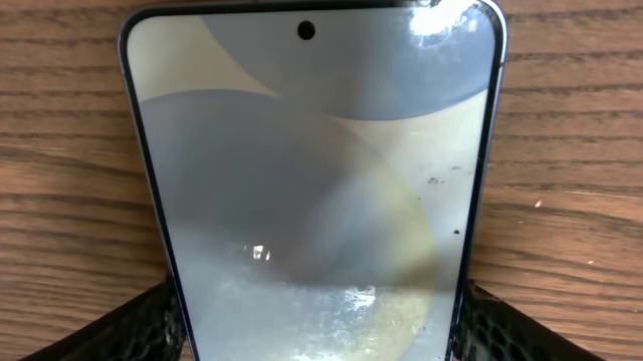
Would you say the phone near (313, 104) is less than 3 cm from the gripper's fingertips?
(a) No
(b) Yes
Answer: (a)
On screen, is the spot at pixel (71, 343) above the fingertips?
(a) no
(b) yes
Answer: (a)
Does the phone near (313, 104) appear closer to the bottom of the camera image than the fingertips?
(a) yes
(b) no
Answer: (b)
